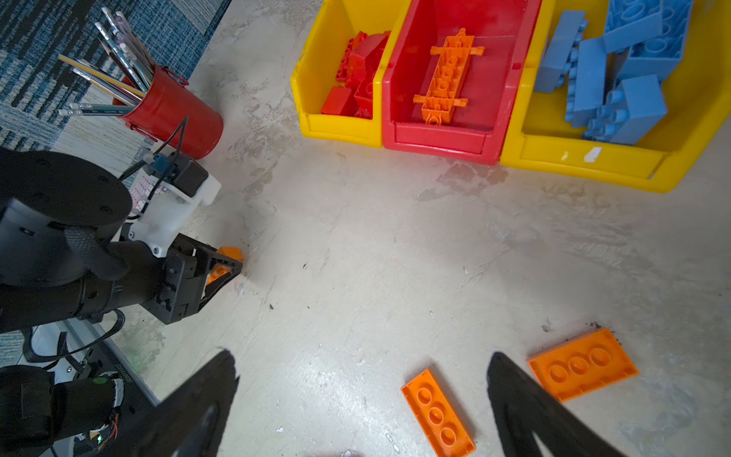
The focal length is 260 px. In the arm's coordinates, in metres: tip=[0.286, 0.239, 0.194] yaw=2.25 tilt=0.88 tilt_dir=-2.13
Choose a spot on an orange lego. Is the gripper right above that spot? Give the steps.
Orange lego: pixel (587, 364)
Where the gripper would land: (427, 345)
Error right in the image ≈ 0.124 m
Error up in the image ≈ -0.009 m
Image right, in the arm's axes = (cos(yaw), sin(yaw)) = (cos(2.25), sin(2.25)) = (-0.628, 0.778)
Image up, in the arm's axes = (-sin(yaw), cos(yaw)) = (-0.778, -0.628)
Move = error right × image right + error up × image up = 0.124 × (-0.628, 0.778) + (-0.009) × (-0.778, -0.628) = (-0.071, 0.102) m
New position = tip + move = (0.286, 0.239) + (-0.071, 0.102) = (0.215, 0.341) m
Distance to move = √((-0.071)² + 0.102²) = 0.124 m
Lined up (within 0.02 m)? 0.124 ≥ 0.02, so no
